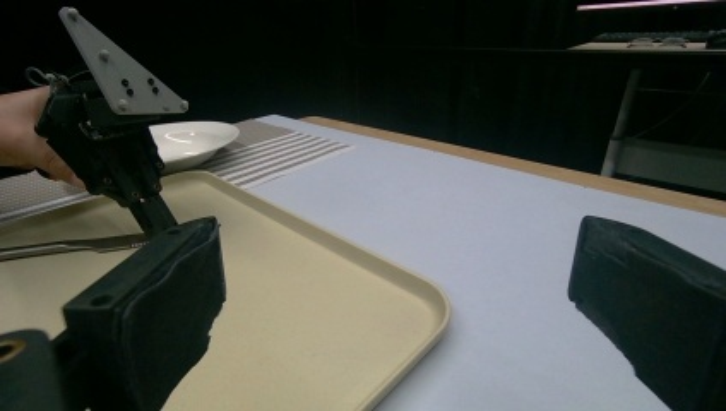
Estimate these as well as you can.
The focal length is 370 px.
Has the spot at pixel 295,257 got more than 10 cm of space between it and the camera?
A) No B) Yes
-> B)
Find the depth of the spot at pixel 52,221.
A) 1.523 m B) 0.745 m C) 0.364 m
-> C)
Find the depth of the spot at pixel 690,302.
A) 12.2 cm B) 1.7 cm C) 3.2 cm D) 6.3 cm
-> D)
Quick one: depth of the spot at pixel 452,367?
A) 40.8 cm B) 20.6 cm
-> B)
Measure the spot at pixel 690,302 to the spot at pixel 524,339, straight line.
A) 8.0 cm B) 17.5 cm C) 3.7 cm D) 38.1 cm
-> B)
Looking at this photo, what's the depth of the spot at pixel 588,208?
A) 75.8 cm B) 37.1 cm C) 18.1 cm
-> B)
